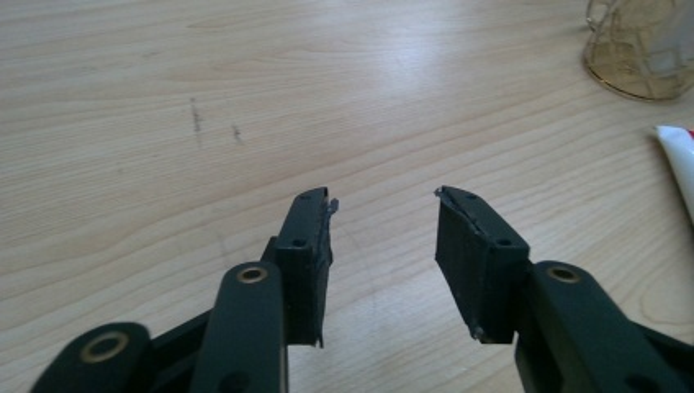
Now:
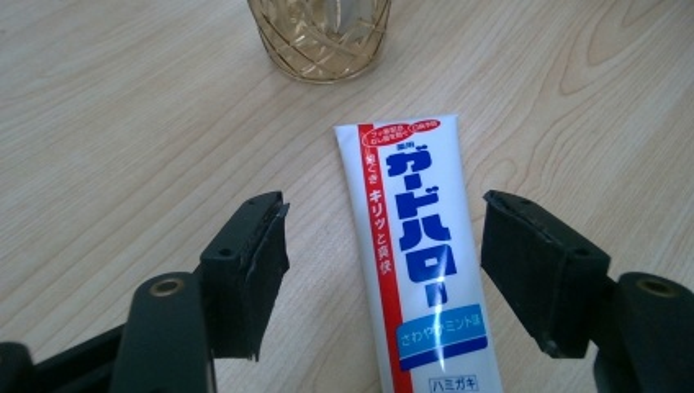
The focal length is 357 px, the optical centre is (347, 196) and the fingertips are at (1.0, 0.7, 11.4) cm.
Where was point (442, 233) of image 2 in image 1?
out of view
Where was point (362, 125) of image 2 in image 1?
[689, 129]
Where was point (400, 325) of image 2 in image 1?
out of view
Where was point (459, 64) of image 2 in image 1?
out of view
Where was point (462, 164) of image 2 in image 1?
out of view
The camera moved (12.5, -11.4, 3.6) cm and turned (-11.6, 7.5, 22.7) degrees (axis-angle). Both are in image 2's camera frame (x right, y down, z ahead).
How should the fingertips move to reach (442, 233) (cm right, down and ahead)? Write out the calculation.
Match in image 1: out of view, so can't triangulate
Depth ≈ 13.5 cm
Right of the camera = (x - centre x) · depth / focal length = (442 - 347) · 13.5 / 357 = 3.6 cm
Down from the camera = (y - centre y) · depth / focal length = (233 - 196) · 13.5 / 357 = 1.4 cm
From the fingertips = (right, down, depth) - fingertips = (3.6, 1.4, 13.5) - (1.0, 0.7, 11.4) = (2.6, 0.7, 2.1) cm
If I closed now, would that point be between the fingertips? no
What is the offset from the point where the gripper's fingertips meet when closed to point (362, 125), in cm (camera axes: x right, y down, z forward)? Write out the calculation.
Match in image 1: (689, 129)
Lens distortion: small
With the camera's turn undone = (689, 129) rotated by (11.6, -7.5, -22.7) degrees = (573, -57)
Parallax in x = 573 - 362 = 211 px
Pixels from centre = 573 - 347 = 226 px
Depth = (focal length · move right - pixels from centre · move ahead) / parallax = (357 · 12.5 - 226 · 3.6) / 211 = (4462.5 - 813.6) / 211 = 3648.9 / 211 = 17.3 cm
Right of the camera = (x - centre x) · depth / focal length = (362 - 347) · 17.3 / 357 = 0.7 cm
Down from the camera = (y - centre y) · depth / focal length = (125 - 196) · 17.3 / 357 = -3.4 cm
From the fingertips = (right, down, depth) - fingertips = (0.7, -3.4, 17.3) - (1.0, 0.7, 11.4) = (-0.3, -4.1, 5.9) cm
If I closed now, would that point be between the fingertips? no
